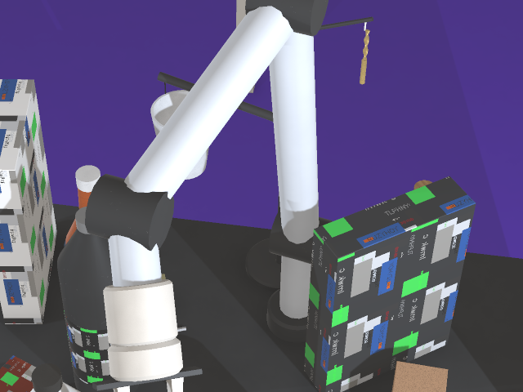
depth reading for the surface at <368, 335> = 1.51 m
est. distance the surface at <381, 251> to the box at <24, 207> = 0.46 m
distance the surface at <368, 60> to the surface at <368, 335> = 2.16 m
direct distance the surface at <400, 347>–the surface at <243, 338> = 0.22 m
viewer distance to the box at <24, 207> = 1.49 m
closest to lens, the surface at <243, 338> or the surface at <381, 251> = the surface at <381, 251>
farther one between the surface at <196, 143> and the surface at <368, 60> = the surface at <368, 60>
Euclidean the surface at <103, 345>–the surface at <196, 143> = 0.42 m
